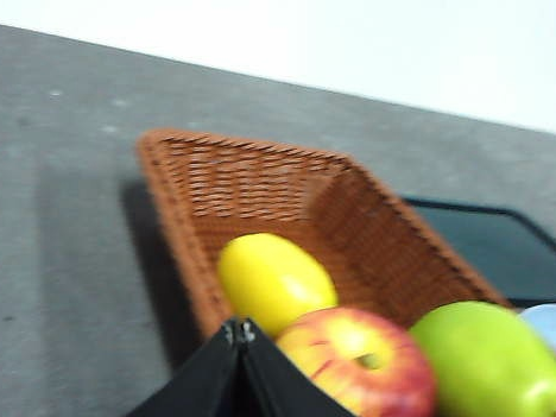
**Question:** Is my hand nearer to the green apple at [492, 373] or to the wicker basket at [326, 215]?
**Answer:** the green apple

**Question:** I'm trying to aim at the red apple at [361, 367] — tell me the sideways and up/down shift. [mm] No need to be exact.
**Answer:** right by 47 mm, then down by 55 mm

**Question:** fingertips to the red apple at [361, 367], forward component along the gripper's axis only in mm? No need to be exact.
**Answer:** about 75 mm

**Question:** How far apart are the jaw tips and the lemon at [275, 282] in mm? No need to be exact.
**Answer:** about 157 mm

